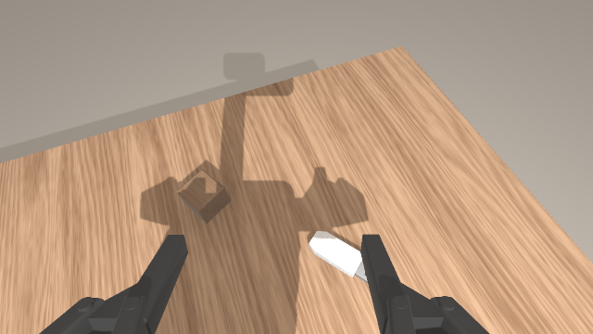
For the surface at x=498, y=89 versus the cube near x=204, y=196, the deeper object is the surface at x=498, y=89.
Between the plug near x=338, y=254 and the surface at x=219, y=104, the one that comes first in depth is the plug near x=338, y=254.
Comparing how far the surface at x=31, y=230 and the surface at x=271, y=90 are from the camera, the nearer is the surface at x=31, y=230.
Seen from the camera, of the surface at x=86, y=37 and the surface at x=353, y=62 the further one is the surface at x=86, y=37.
The surface at x=115, y=224 has a depth from the camera of 234 millimeters.
Measured point to point, the cube near x=204, y=196 and the plug near x=338, y=254 are 98 millimeters apart.
Taking depth into account, the surface at x=498, y=89 and the surface at x=271, y=90 are 1505 millimeters apart.
